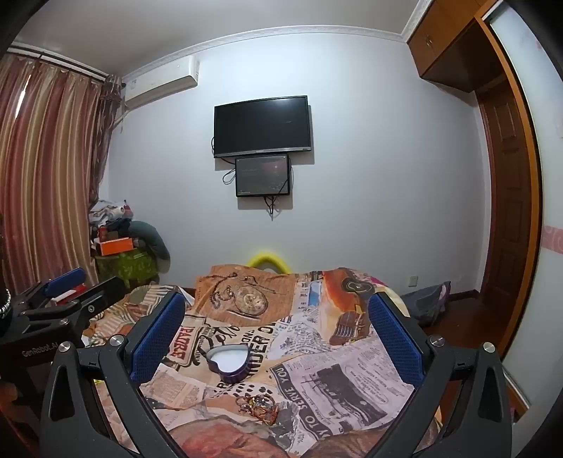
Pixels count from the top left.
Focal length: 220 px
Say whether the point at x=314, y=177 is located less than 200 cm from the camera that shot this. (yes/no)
yes
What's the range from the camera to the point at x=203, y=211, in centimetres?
Roughly 169.7 cm.
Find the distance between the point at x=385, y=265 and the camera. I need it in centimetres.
Around 154.6 cm.
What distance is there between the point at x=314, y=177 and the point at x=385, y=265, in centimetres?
Looks like 87.9 cm.
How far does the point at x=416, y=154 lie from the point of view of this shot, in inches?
It's 54.1 in away.
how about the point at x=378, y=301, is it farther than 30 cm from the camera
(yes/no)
no
